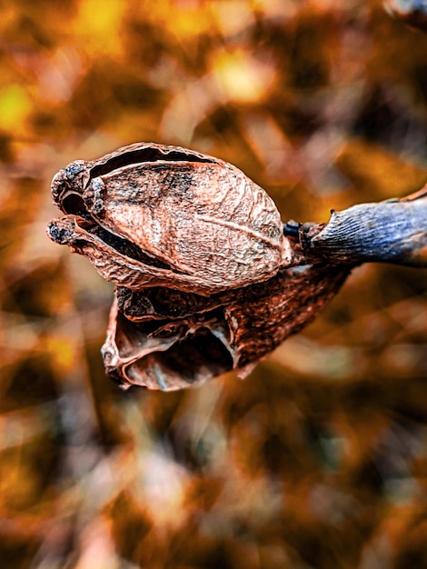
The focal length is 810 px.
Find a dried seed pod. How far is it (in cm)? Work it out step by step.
Pixel: (209, 328)
Edge pixels: (104, 357), (347, 274)
Apparent size = √((347 − 104)² + (357 − 274)²) = 257 px
Real size ≈ 4.2 cm
Depth = focal length × real size / apparent size = 810 × 4.2 / 257 = 13.2 cm
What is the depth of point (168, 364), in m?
0.14
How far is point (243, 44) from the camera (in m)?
0.19
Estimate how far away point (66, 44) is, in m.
0.19
